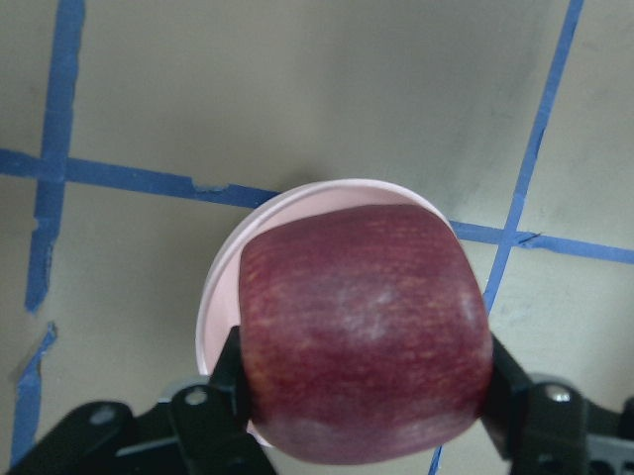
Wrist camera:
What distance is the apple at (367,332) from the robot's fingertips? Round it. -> The fingertips are 4 centimeters from the apple at (367,332).
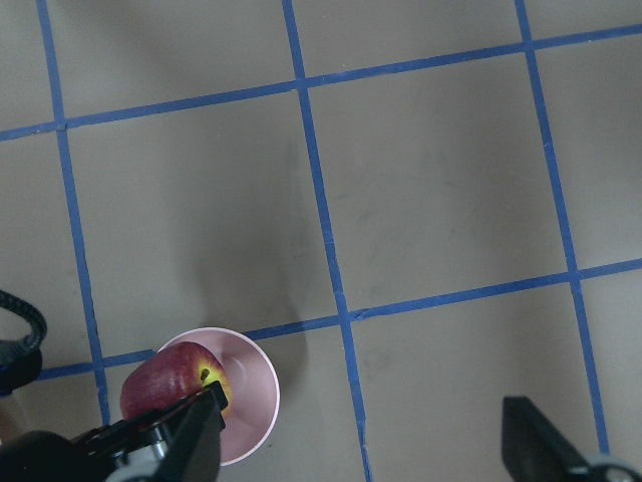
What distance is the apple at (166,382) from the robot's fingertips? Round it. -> The fingertips are 23 centimeters from the apple at (166,382).
